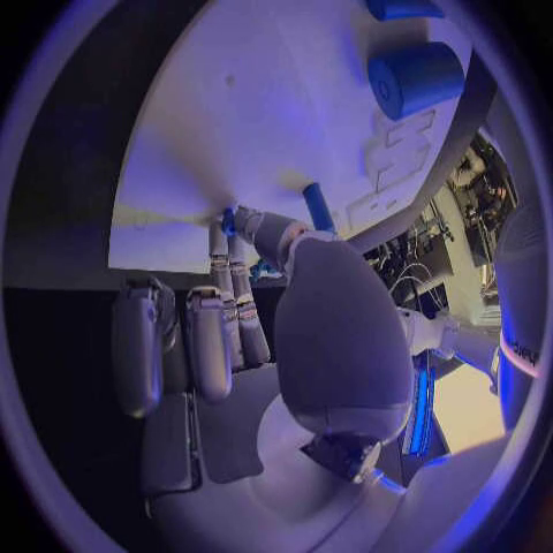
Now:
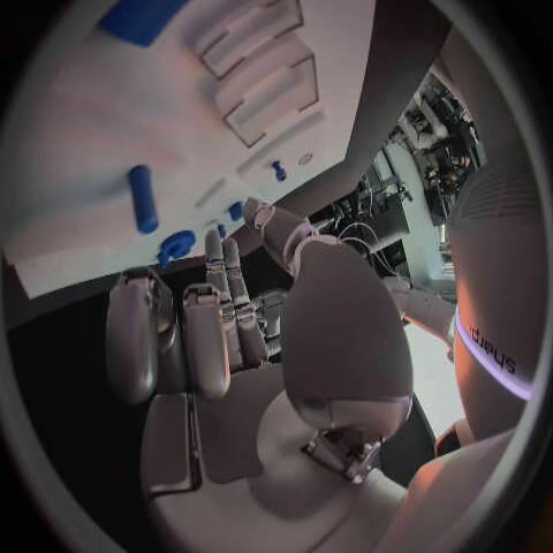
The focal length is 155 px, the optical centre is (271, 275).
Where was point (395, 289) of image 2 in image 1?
[445, 327]
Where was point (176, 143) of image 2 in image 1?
[336, 174]
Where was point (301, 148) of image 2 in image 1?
[393, 195]
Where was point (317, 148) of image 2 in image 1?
[401, 195]
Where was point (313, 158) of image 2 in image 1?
[395, 203]
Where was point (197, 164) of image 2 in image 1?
[334, 194]
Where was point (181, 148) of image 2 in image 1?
[336, 178]
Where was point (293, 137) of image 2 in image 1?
[393, 188]
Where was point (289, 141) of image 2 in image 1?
[390, 190]
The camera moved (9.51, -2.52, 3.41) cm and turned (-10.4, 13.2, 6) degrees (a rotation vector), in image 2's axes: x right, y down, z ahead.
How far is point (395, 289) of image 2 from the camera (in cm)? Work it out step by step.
Same point in image 1: (445, 327)
Lens distortion: too large to triangulate
Depth ≈ 40.5 cm
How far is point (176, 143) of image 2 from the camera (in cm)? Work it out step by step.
Same point in image 1: (336, 174)
Lens distortion: too large to triangulate
Depth ≈ 8.8 cm
